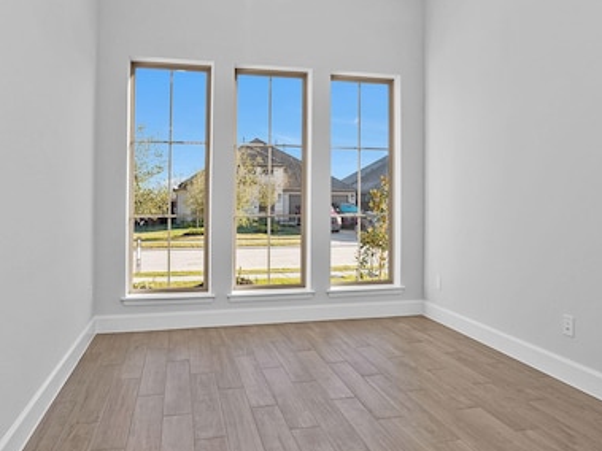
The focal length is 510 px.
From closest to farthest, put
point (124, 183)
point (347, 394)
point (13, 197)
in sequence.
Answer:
point (13, 197) → point (347, 394) → point (124, 183)

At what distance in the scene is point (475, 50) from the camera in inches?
150

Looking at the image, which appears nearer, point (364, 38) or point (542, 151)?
point (542, 151)

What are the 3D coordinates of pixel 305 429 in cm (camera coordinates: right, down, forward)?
(2, 93, 237)

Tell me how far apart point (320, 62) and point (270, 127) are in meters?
0.70

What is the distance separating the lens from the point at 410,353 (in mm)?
3505

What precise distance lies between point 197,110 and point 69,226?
5.43 feet

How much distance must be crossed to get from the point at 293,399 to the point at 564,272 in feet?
5.69

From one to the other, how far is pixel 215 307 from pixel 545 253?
2.54 metres

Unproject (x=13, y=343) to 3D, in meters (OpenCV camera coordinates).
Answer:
(-1.16, 0.48, 2.13)

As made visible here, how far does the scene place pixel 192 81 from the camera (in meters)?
4.31

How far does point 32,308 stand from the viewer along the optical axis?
7.83 ft

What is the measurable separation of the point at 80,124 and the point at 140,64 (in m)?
1.07

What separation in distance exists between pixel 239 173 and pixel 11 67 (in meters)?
2.42

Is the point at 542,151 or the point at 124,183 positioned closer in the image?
the point at 542,151

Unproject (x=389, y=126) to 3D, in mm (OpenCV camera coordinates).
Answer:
(820, -915, 4685)

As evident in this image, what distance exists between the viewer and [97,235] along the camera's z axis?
4.02 metres

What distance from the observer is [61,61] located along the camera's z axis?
2824 millimetres

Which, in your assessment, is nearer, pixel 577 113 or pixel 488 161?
pixel 577 113

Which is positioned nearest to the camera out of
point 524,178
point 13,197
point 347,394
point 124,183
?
point 13,197

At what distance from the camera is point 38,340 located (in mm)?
2486

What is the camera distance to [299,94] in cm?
451

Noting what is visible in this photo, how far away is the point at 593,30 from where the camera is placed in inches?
108
